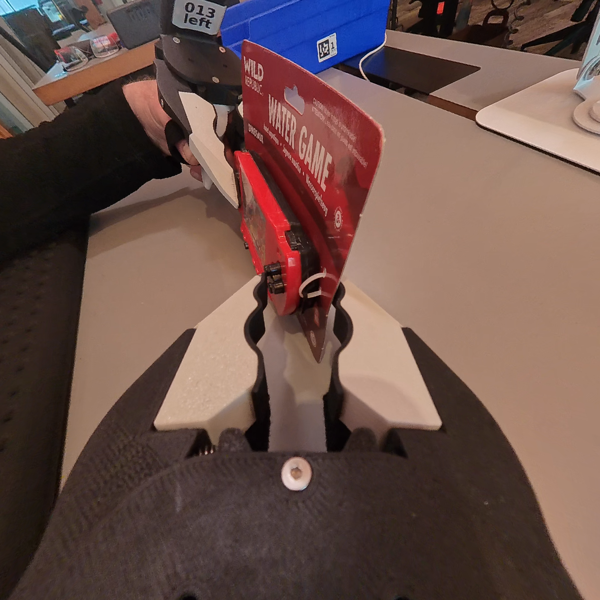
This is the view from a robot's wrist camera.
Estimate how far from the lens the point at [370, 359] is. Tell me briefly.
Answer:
About 8.0 cm from the camera.
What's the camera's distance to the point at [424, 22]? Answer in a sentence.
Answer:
It's about 203.5 cm away.
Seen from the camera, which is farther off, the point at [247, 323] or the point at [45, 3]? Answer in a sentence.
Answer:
It's the point at [45, 3].
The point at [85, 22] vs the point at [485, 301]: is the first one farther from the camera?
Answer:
yes
